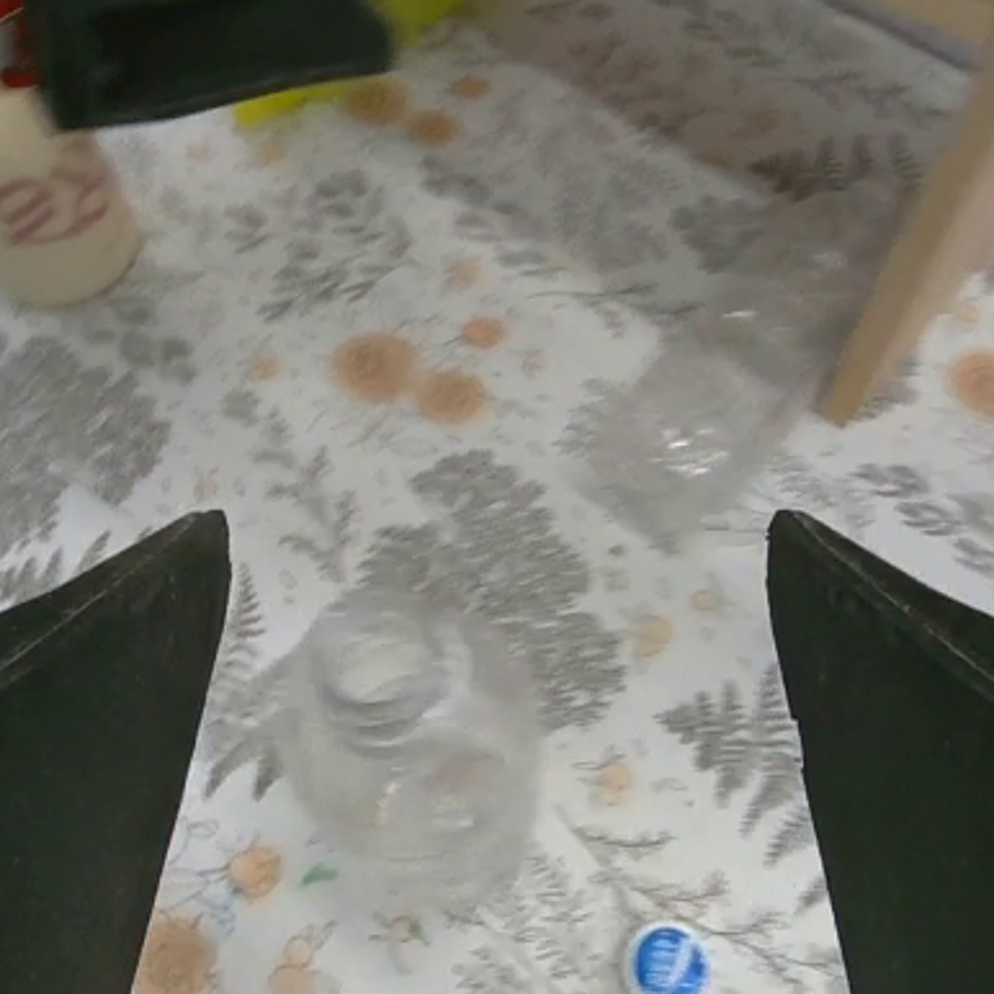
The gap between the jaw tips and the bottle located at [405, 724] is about 0.26 metres.
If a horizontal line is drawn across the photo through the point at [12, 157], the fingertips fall below it.
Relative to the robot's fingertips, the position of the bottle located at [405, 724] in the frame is lower.
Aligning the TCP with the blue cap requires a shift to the right.
